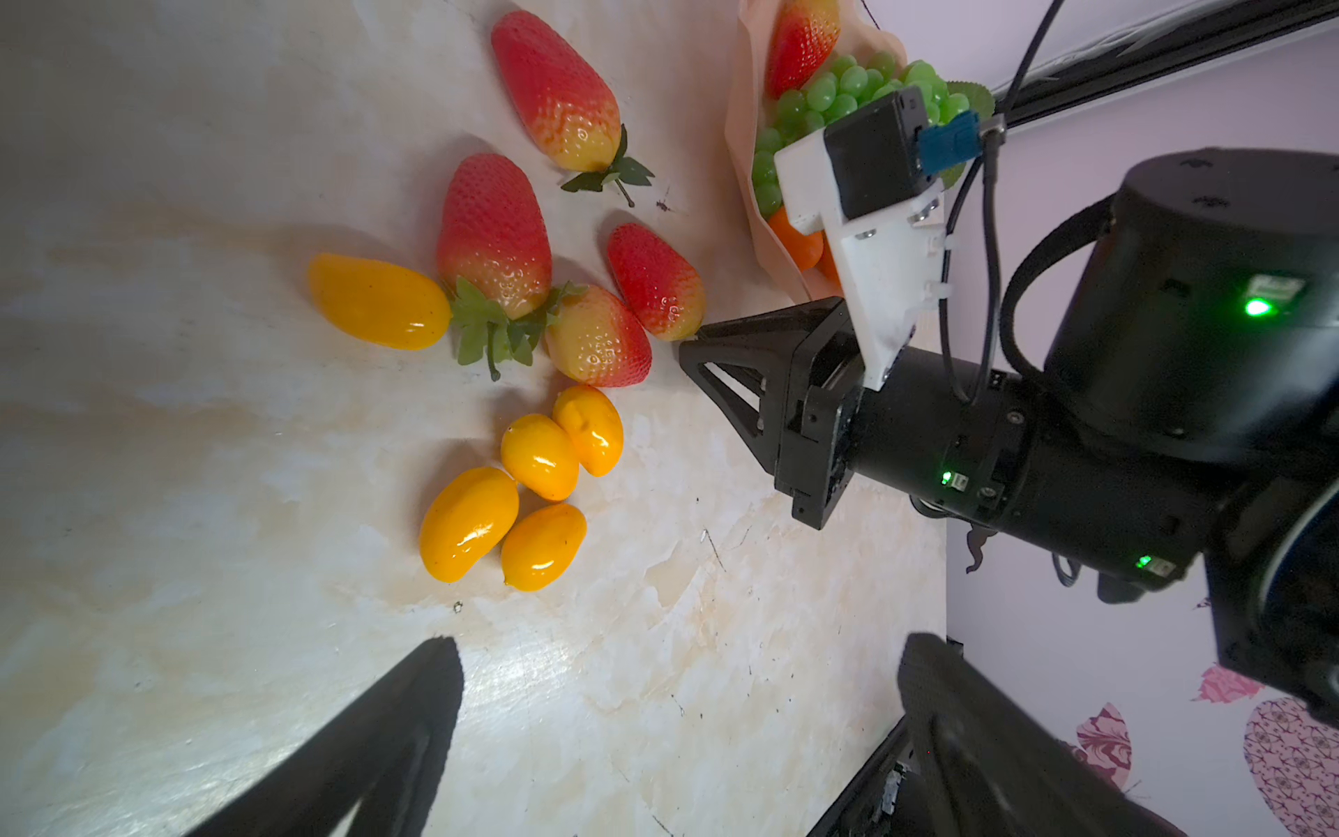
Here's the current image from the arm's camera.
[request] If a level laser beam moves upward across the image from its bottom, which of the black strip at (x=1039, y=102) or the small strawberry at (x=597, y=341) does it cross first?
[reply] the small strawberry
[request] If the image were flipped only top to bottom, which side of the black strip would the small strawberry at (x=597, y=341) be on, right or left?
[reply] left
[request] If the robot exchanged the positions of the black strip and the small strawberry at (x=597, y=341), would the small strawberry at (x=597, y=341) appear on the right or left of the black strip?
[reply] right
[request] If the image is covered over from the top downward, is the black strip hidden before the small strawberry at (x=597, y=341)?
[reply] yes
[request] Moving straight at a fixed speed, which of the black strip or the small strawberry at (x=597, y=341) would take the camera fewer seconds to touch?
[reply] the small strawberry
